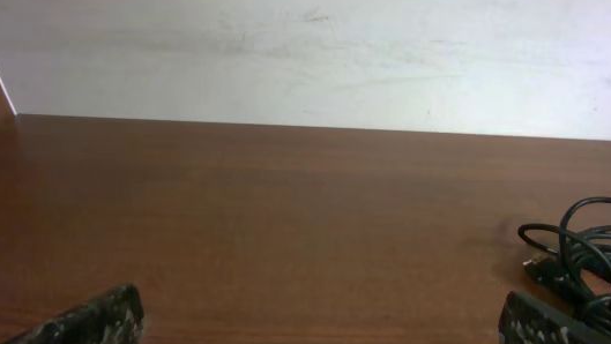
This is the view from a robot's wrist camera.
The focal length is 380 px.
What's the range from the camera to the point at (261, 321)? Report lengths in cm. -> I'd say 29.2 centimeters.
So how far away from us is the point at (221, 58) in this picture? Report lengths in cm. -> 59.1 centimeters.
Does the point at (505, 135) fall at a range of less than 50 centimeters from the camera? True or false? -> False
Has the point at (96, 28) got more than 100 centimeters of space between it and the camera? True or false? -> False
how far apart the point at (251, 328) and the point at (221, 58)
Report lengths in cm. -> It's about 43.3 centimeters.
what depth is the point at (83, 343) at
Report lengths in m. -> Close to 0.074 meters.
